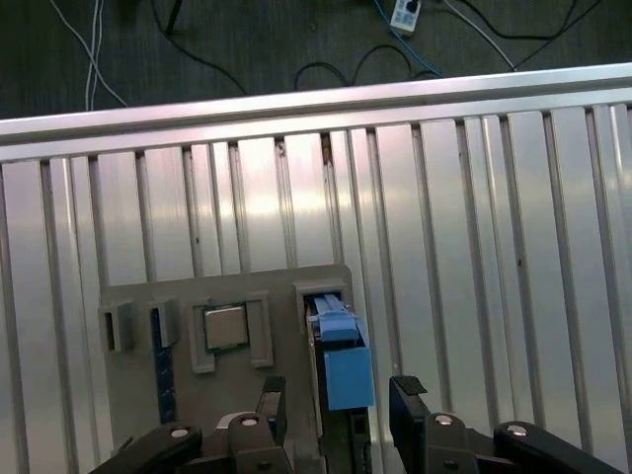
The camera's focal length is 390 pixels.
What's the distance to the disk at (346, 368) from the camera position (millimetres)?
175 millimetres

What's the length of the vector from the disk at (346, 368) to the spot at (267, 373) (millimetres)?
166 millimetres

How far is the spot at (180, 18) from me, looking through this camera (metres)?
1.173 metres

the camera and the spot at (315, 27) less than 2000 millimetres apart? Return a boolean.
True

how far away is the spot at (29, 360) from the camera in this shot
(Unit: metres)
0.324 metres

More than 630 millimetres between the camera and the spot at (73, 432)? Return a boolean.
False

